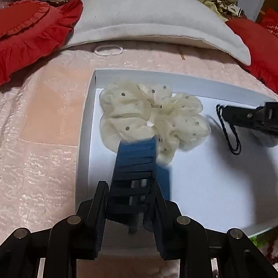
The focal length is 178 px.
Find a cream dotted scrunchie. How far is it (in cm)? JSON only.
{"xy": [150, 112], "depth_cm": 18.2}
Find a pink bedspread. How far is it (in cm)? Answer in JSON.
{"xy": [14, 144], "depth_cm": 17.8}
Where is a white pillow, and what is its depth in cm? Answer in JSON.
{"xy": [153, 20], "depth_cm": 25.8}
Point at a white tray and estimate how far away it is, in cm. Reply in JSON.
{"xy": [83, 141], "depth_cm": 16.9}
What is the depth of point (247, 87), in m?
0.296
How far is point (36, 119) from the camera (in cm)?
19.6
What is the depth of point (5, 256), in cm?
4.8
